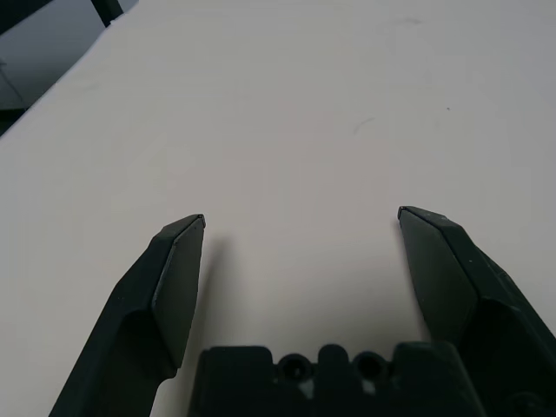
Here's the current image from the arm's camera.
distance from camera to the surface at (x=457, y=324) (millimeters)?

About 81 mm from the camera.

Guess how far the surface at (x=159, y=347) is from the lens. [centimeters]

About 8.1 cm.

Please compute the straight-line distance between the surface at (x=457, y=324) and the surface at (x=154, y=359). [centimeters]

7.3 cm

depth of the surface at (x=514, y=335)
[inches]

Somewhere near 2.7 in.

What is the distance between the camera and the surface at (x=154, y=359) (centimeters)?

The depth is 8.2 cm.

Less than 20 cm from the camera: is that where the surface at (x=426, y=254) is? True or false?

True

